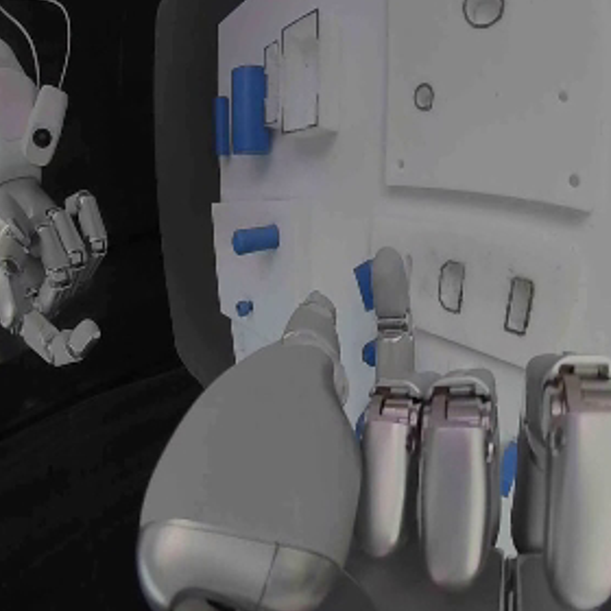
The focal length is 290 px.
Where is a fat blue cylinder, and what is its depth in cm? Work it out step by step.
Location: (245, 81)
Edge pixels: (250, 66), (250, 153)
Size in pixels = 153 − 66 = 87 px
True size ≈ 6.1 cm
Depth = focal length × true size / size in pixels = 290 × 6.1 / 87 = 20.3 cm
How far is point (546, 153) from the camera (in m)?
0.108
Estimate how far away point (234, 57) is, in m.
0.238
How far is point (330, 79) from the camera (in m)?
0.169
